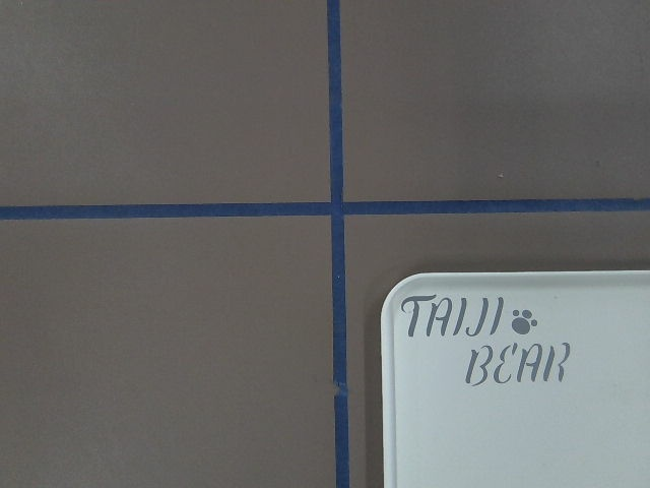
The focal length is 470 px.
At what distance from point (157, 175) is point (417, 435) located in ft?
0.910

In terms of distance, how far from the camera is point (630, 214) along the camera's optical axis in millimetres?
370

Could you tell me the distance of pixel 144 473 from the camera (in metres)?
0.350

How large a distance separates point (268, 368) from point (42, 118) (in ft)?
0.840

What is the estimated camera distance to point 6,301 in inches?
13.86

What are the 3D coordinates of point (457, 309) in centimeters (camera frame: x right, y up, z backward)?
(10.0, -4.8, -35.9)

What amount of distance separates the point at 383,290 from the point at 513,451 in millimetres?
156

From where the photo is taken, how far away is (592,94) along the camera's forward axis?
373 millimetres

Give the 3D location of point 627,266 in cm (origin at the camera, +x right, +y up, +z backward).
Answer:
(23.6, -1.6, -36.8)

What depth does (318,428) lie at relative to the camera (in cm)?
35.5

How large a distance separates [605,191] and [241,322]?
301 millimetres

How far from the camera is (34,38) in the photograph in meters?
0.360

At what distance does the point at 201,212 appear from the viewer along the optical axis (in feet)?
1.180

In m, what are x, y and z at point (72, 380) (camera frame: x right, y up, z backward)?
(-0.188, -0.100, -0.351)

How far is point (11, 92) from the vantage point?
0.358m

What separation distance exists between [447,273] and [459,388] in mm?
87

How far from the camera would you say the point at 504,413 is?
0.357m

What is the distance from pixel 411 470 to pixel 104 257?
28.0cm
